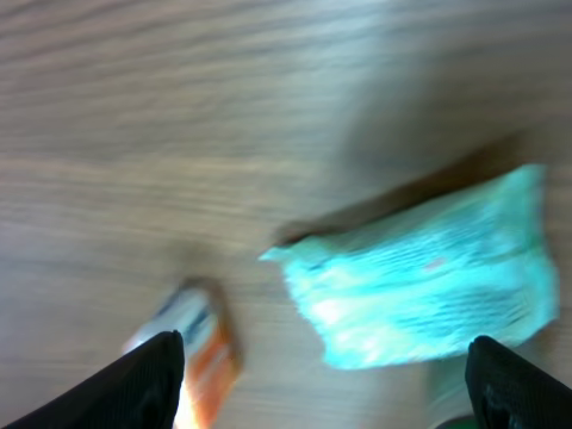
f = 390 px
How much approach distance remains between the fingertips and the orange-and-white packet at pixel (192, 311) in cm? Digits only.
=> 11.0
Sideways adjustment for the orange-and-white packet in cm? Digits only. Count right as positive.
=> -8.0
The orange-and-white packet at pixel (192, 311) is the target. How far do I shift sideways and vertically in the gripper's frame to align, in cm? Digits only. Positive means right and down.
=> [-8.0, 7.6]
